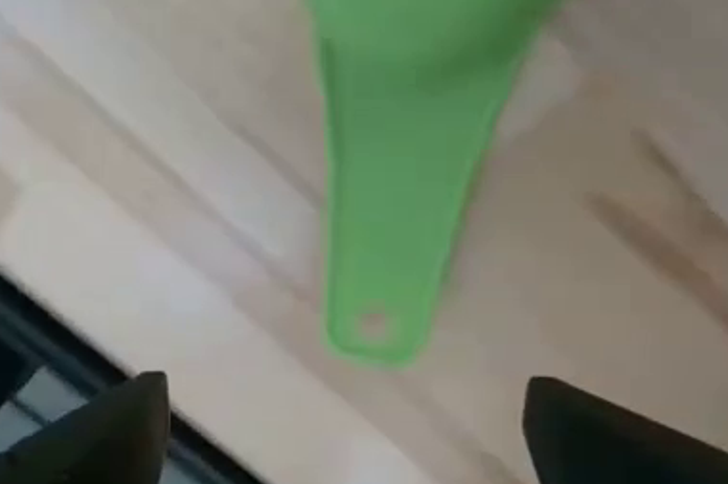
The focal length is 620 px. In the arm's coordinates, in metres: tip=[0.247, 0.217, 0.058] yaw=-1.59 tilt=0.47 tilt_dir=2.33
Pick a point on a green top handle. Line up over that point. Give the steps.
Green top handle: at (432, 12)
Going straight down, the gripper lands at: (416, 229)
Error right in the picture ≈ -0.002 m
Error up in the picture ≈ 0.052 m
Picture right, in the arm's axes = (cos(yaw), sin(yaw)) = (cos(-1.59), sin(-1.59)) = (-0.019, -1.000)
Picture up, in the arm's axes = (-sin(yaw), cos(yaw)) = (1.000, -0.019)
Move = error right * picture right + error up * picture up = -0.002 * (-0.019, -1.000) + 0.052 * (1.000, -0.019) = (0.052, 0.001) m
New position = tip + move = (0.247, 0.217) + (0.052, 0.001) = (0.299, 0.218) m
Distance to move = sqrt(0.052^2 + 0.001^2) = 0.052 m
Lined up to begin with (within 0.02 m)? 0.052 >= 0.02, so no
